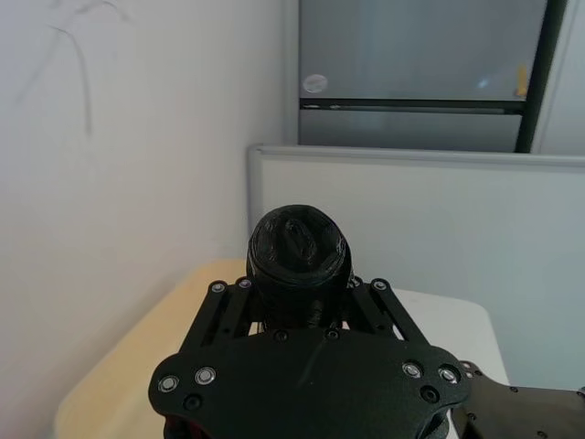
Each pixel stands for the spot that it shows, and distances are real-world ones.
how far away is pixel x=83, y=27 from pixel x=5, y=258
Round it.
around 24 cm
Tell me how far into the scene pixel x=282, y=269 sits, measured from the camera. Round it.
around 15 cm
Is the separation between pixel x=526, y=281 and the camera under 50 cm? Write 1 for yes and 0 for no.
0
